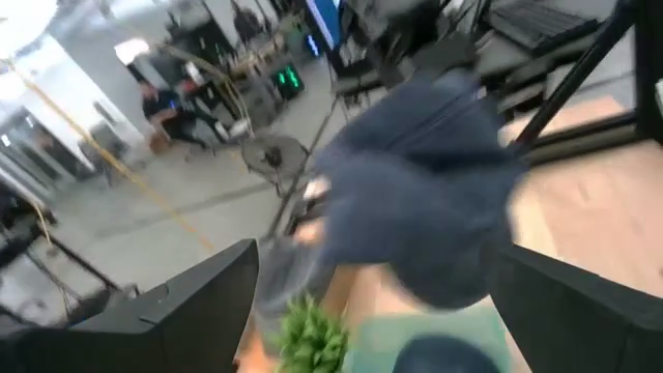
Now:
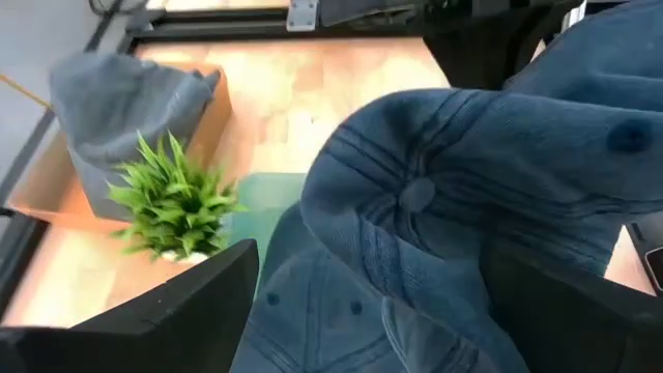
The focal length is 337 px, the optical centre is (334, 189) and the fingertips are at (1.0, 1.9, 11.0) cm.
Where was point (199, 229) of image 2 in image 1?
[324, 365]
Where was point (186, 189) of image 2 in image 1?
[314, 332]
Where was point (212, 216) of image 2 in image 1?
[333, 354]
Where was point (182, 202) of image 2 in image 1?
[312, 343]
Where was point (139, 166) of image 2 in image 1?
[288, 316]
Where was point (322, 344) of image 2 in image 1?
out of view
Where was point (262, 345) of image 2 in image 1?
out of view
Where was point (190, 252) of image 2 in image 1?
out of view
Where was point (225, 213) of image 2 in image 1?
[343, 353]
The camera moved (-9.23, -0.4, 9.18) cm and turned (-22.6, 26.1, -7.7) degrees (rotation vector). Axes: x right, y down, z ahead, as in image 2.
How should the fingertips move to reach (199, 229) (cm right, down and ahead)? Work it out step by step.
Same point in image 1: (324, 365)
Lens distortion: small
Corrected for the turn = (324, 365) rotated by (22.6, -26.1, 7.7) degrees = (150, 215)
Disparity in x = 150 − 199 = -49 px
Pixels from centre = 150 − 334 = -184 px
Depth = (focal length × move right − pixels from centre × move ahead) / disparity = (337 × (-9.23) − (-184) × 9.18) / (-49) = (-3110.51 − (-1689.12)) / (-49) = -1421.39 / (-49) = 29.0 cm
Right of the camera = (x − centre x) × depth / focal length = (199 − 334) × 29.0 / 337 = -11.6 cm
Down from the camera = (y − centre y) × depth / focal length = (229 − 189) × 29.0 / 337 = 3.4 cm
From the fingertips = (right, down, depth) − fingertips = (-11.6, 3.4, 29.0) − (1.0, 1.9, 11.0) = (-12.6, 1.5, 18.0) cm
Would closing now pinch that exact spot? no
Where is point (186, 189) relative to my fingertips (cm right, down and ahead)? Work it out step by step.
Same point in image 1: (314, 332)
Lens distortion: small
Corrected for the turn = (314, 332) rotated by (22.6, -26.1, 7.7) degrees = (139, 184)
Disparity in x = 139 − 186 = -47 px
Pixels from centre = 139 − 334 = -195 px
Depth = (focal length × move right − pixels from centre × move ahead) / disparity = (337 × (-9.23) − (-195) × 9.18) / (-47) = (-3110.51 − (-1790.1)) / (-47) = -1320.41 / (-47) = 28.1 cm
Right of the camera = (x − centre x) × depth / focal length = (186 − 334) × 28.1 / 337 = -12.3 cm
Down from the camera = (y − centre y) × depth / focal length = (189 − 189) × 28.1 / 337 = 0.0 cm
From the fingertips = (right, down, depth) − fingertips = (-12.3, 0.0, 28.1) − (1.0, 1.9, 11.0) = (-13.3, -1.9, 17.1) cm
Would closing now pinch that exact spot? no
